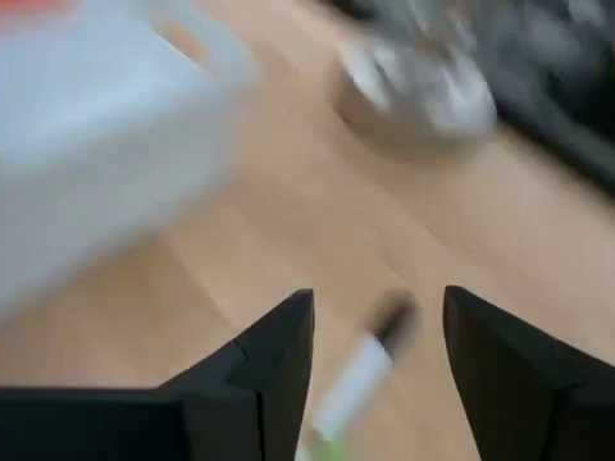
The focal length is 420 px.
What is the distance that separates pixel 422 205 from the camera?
301 millimetres

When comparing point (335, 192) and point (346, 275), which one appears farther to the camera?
point (335, 192)

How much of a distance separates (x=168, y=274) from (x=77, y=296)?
0.145ft

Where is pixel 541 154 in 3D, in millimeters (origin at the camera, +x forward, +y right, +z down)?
(371, 218, -71)

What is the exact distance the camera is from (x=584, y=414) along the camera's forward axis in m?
0.051

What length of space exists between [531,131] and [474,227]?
6.03 inches

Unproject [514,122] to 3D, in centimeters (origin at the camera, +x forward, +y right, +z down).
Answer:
(38.8, 20.0, -10.5)

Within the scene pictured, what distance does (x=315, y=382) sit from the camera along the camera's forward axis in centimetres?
20.5

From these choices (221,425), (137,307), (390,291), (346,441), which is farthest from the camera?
(390,291)

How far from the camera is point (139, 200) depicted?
0.718 ft

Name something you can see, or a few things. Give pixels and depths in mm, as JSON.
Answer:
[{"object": "black-capped white marker", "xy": [364, 365], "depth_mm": 213}]

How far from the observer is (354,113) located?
0.330m

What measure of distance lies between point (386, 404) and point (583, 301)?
16.4 cm

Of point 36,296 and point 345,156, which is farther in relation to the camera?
point 345,156

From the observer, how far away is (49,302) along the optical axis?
0.212 metres

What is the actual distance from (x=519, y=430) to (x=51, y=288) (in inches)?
8.74

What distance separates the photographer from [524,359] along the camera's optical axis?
6.5 cm

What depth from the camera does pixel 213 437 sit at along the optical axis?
0.141ft
